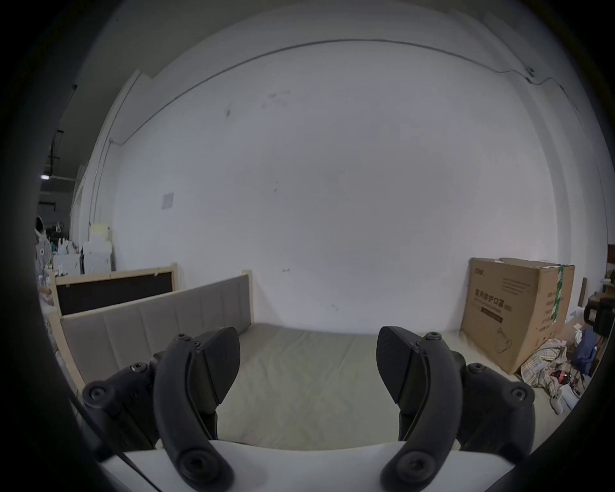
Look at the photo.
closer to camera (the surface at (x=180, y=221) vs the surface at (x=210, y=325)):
the surface at (x=210, y=325)
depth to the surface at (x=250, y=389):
1.8 ft
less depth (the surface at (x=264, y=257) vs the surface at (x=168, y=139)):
the surface at (x=264, y=257)
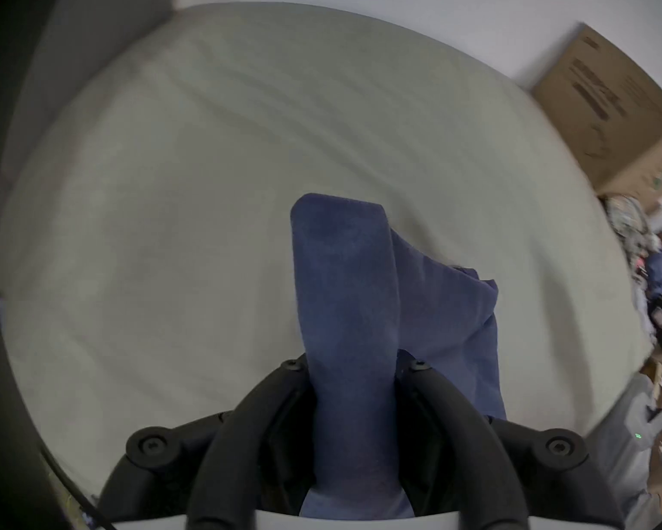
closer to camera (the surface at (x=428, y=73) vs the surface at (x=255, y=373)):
the surface at (x=255, y=373)
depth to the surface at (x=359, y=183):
0.8 ft
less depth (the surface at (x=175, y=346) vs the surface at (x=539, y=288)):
the surface at (x=175, y=346)
